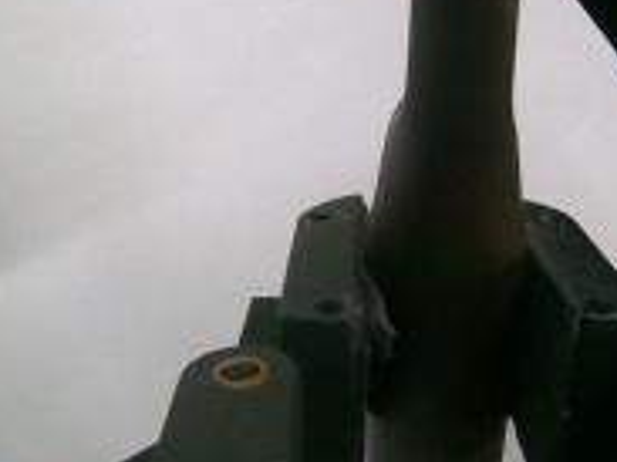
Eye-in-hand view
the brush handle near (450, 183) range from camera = 8.3 cm
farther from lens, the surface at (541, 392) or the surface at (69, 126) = the surface at (69, 126)
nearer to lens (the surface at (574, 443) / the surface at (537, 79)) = the surface at (574, 443)
